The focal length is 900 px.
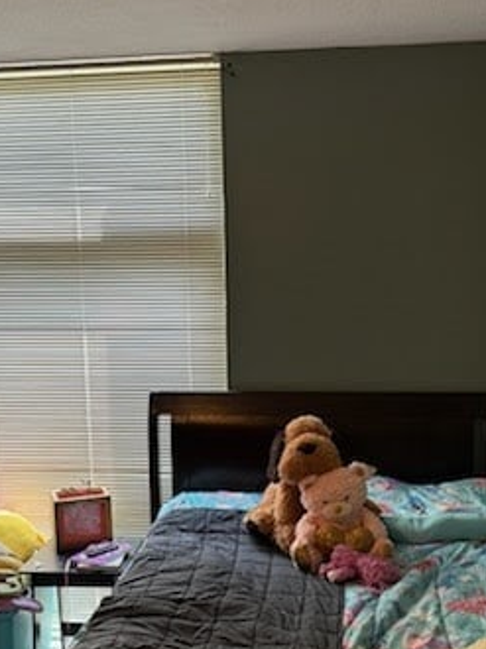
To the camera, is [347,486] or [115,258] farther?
[115,258]

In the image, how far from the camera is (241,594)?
2.38m

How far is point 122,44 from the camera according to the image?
10.5ft

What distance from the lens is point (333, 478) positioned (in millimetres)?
2743

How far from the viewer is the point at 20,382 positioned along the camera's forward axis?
3.63m

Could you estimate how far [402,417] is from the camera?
10.8ft

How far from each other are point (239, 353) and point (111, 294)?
1.85 feet

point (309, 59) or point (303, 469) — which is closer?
point (303, 469)

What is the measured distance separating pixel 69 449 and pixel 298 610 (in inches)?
63.1

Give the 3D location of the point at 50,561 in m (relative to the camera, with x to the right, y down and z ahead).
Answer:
(-0.70, 0.86, 3.21)

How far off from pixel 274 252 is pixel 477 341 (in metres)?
0.81

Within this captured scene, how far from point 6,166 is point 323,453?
1714 mm

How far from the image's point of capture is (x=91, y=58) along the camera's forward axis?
11.2 feet

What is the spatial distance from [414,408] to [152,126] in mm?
1440

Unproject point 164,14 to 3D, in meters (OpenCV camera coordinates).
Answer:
(-0.24, -0.93, 2.81)

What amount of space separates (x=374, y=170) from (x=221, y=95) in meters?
0.63

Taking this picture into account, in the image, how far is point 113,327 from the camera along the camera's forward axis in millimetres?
3567

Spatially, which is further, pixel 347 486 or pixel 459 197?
pixel 459 197

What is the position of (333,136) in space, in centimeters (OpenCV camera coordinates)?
(33, -68, 334)

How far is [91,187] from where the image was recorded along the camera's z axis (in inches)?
139

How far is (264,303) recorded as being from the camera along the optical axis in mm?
3418
